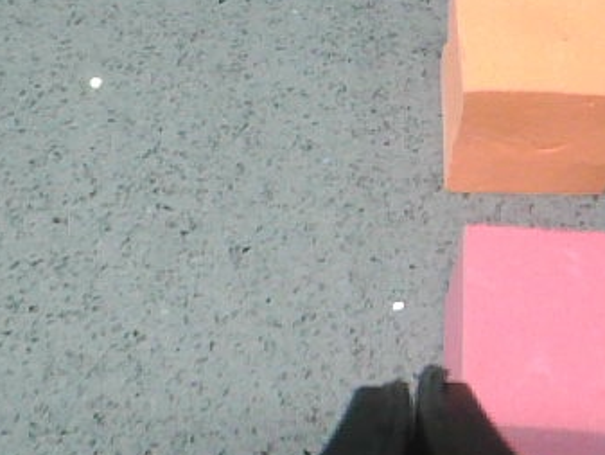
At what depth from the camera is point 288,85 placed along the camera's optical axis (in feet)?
1.163

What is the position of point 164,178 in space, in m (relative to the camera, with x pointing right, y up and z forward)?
(-0.051, 0.018, 0.336)

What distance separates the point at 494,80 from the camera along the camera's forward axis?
27.2 centimetres

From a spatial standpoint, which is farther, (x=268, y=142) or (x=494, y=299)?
(x=268, y=142)

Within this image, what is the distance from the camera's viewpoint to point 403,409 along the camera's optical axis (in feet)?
0.367

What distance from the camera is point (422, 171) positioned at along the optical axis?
1.084 feet

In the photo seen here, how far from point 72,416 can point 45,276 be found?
2.07 inches

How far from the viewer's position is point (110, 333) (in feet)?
1.007

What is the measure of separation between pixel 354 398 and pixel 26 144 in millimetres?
262

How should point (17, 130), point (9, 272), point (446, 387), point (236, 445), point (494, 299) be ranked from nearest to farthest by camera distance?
1. point (446, 387)
2. point (494, 299)
3. point (236, 445)
4. point (9, 272)
5. point (17, 130)

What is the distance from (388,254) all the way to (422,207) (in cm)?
2.3

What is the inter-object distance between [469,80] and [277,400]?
121mm

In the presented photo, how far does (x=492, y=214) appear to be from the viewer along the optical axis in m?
0.319

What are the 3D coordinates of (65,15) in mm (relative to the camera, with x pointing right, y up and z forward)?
(-96, 86, 378)

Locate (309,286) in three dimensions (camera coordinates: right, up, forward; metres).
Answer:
(0.003, -0.021, 0.310)

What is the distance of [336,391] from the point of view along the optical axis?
0.955ft

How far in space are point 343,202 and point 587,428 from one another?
0.444ft

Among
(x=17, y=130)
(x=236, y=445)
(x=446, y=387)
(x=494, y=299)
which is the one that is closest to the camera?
(x=446, y=387)

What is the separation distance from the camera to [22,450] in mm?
290

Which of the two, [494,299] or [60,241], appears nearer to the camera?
[494,299]

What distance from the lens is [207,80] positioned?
1.174 feet

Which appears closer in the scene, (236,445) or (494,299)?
(494,299)

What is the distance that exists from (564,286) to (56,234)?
183 millimetres
